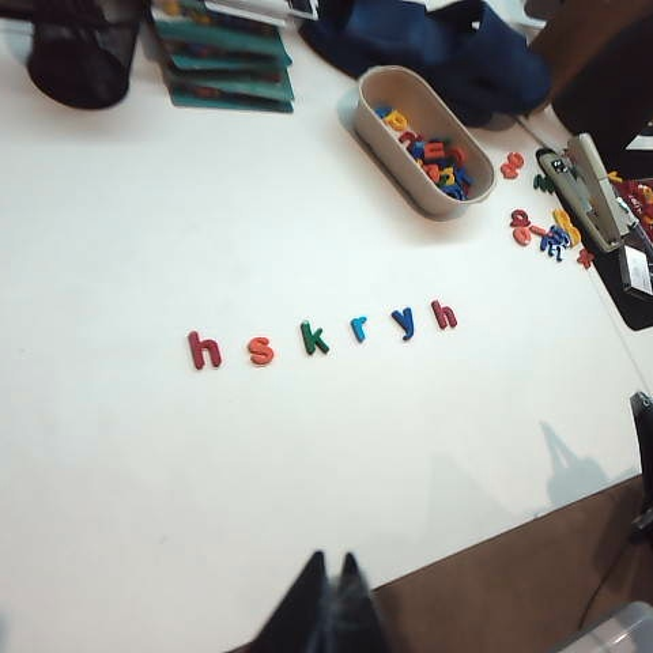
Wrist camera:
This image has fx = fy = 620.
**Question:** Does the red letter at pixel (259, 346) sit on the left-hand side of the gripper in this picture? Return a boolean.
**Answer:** True

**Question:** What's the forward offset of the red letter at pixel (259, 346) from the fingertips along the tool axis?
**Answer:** 383 mm more.

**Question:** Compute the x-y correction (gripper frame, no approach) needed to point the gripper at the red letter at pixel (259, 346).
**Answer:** The gripper should go 107 mm to the left and 186 mm down.

